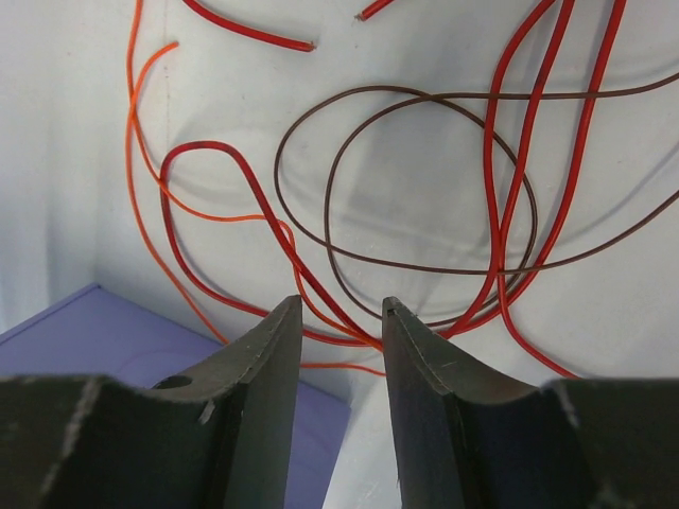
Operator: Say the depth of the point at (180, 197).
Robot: approximately 20.0cm
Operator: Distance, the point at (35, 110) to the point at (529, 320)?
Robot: approximately 25.4cm
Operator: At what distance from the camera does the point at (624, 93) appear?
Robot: approximately 13.9cm
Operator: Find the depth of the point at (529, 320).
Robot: approximately 18.2cm
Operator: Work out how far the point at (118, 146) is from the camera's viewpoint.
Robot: approximately 19.7cm
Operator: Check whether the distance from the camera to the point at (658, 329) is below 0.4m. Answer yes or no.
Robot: yes
